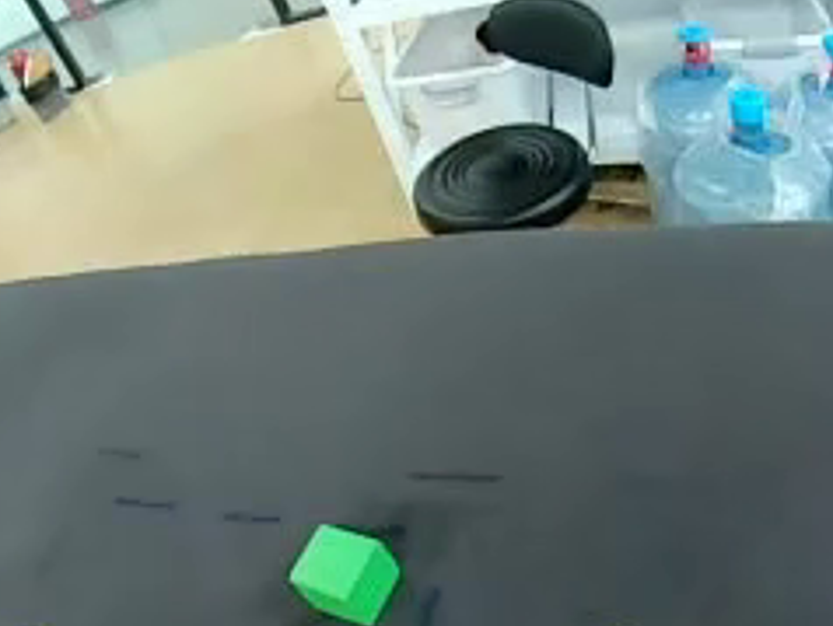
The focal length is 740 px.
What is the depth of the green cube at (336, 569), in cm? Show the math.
Real size ≈ 4.1 cm
Edge pixels: (303, 553), (391, 596)
Size in pixels = sqrt((391 - 303)^2 + (596 - 553)^2) = 98 px
Depth = focal length * real size / size in pixels = 740 * 4.1 / 98 = 31.0 cm
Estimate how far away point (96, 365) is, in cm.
52.5
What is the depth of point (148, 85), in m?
3.462
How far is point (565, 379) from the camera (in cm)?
35.7
